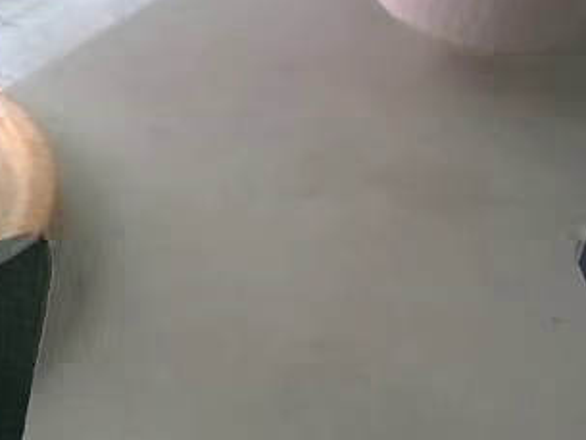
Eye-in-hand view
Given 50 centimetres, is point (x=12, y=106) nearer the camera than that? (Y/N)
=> Y.
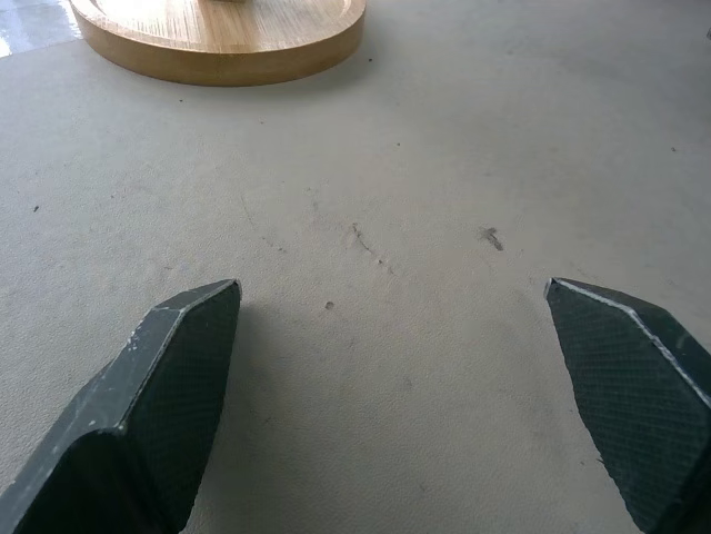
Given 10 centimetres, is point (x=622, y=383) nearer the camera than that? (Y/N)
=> Y.
